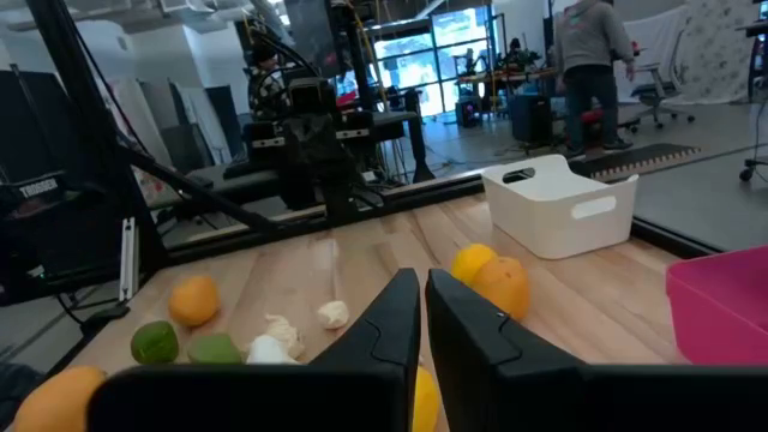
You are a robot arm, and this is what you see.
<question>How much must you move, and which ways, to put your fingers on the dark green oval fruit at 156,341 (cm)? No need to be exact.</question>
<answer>left by 26 cm; down by 21 cm; forward by 24 cm</answer>
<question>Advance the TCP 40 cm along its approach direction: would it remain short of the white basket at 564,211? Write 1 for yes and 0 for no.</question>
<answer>0</answer>
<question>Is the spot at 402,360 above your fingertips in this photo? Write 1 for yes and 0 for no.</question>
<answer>0</answer>
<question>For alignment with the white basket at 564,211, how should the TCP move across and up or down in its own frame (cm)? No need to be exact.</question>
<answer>right by 19 cm; down by 10 cm</answer>
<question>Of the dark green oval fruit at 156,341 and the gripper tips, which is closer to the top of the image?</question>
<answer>the gripper tips</answer>
